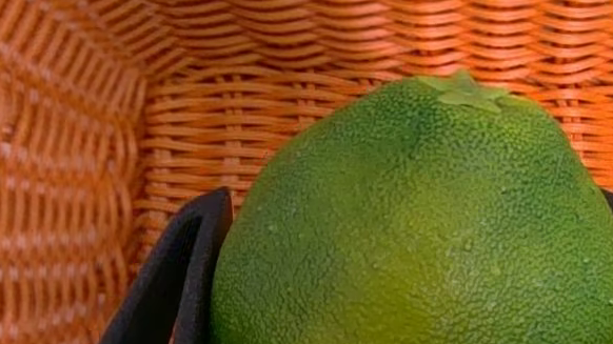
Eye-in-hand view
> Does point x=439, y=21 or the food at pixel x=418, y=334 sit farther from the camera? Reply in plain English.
Checking point x=439, y=21 against the food at pixel x=418, y=334, the farther from the camera turns out to be point x=439, y=21.
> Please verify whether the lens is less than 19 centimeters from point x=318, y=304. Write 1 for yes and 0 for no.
1
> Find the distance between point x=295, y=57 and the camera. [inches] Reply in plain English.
The estimated depth of point x=295, y=57 from the camera is 9.2 inches.
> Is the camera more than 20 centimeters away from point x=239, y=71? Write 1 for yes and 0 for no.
1
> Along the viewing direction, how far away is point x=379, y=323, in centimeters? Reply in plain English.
The depth of point x=379, y=323 is 8.3 centimeters.
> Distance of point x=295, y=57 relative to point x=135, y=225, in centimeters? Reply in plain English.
The distance of point x=135, y=225 from point x=295, y=57 is about 7.9 centimeters.
